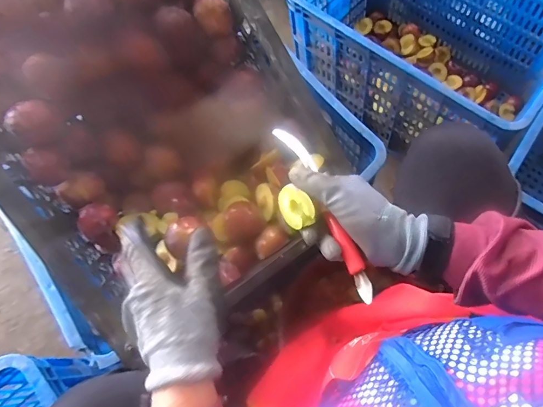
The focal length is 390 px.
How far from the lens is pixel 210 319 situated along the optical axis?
1.066ft

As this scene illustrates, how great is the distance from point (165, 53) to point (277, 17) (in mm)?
852

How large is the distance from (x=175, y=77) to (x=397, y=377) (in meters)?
0.475

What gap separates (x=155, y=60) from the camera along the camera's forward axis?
0.555 meters

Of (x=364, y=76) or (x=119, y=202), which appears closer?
(x=119, y=202)

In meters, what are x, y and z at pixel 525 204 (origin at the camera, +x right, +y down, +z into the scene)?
(0.396, 0.002, 0.558)

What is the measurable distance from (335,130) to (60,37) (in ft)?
1.405

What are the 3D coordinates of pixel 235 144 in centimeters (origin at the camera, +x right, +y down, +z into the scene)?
(-5.1, -9.0, 61.4)

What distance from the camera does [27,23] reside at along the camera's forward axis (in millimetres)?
510

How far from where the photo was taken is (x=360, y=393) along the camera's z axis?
0.287m

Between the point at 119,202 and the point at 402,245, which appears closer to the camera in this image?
the point at 402,245

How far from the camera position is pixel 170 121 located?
0.597m

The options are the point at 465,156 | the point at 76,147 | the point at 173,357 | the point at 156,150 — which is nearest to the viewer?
the point at 173,357

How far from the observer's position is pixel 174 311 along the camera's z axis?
0.319m

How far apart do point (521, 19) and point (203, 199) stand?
31.92 inches

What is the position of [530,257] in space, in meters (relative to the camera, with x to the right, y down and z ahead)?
(0.226, 0.047, 0.312)

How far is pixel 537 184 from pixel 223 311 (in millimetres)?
873

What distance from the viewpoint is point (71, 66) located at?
53.6 cm

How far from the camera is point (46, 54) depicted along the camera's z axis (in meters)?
0.523

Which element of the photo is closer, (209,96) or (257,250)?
(257,250)

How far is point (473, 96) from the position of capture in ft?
3.155

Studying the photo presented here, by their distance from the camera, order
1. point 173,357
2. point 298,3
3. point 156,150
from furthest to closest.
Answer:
point 298,3 → point 156,150 → point 173,357

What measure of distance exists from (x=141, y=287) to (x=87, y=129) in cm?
31.4
